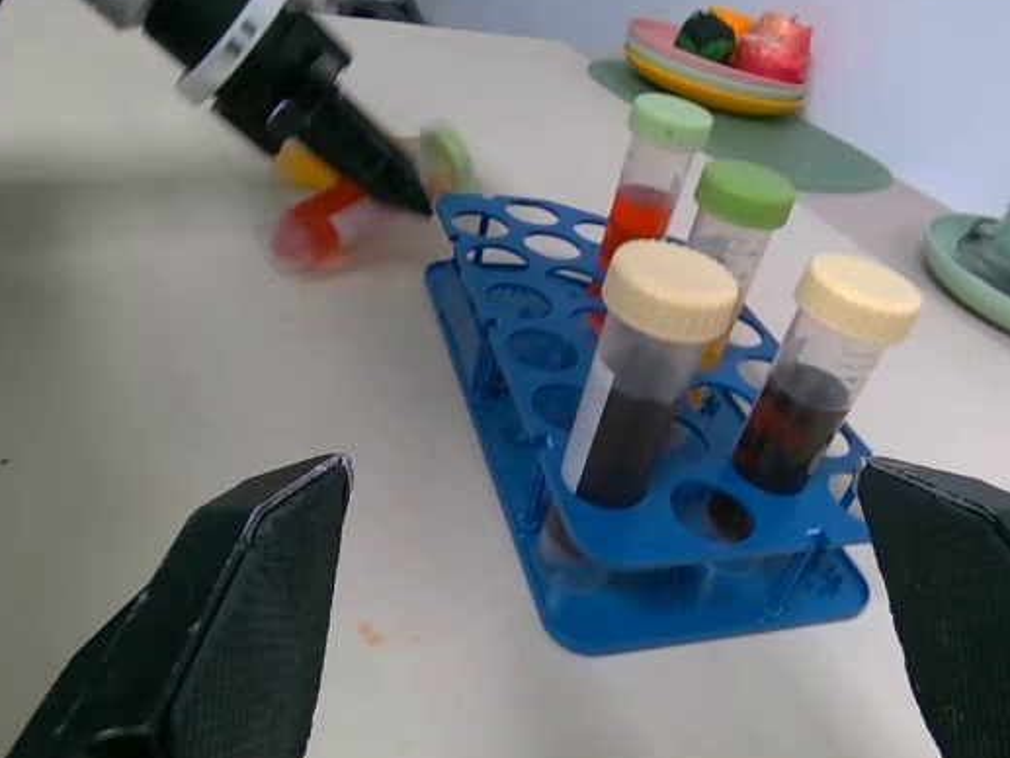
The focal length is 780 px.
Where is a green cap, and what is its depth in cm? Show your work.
Position in the image: (747, 194)
Opposite edges: (699, 179), (790, 209)
Span in the image = √((790 − 699)² + (209 − 179)²) = 96 px
True span ≈ 3.3 cm
Distance from the camera = focal length × true span / span in the image = 780 × 3.3 / 96 = 26.8 cm
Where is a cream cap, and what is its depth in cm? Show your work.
Position in the image: (665, 288)
Opposite edges: (608, 270), (731, 314)
Span in the image = √((731 − 608)² + (314 − 270)²) = 131 px
True span ≈ 3.3 cm
Distance from the camera = focal length × true span / span in the image = 780 × 3.3 / 131 = 19.6 cm
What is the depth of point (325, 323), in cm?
34.8
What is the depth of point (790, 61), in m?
0.765
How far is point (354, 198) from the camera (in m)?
0.372
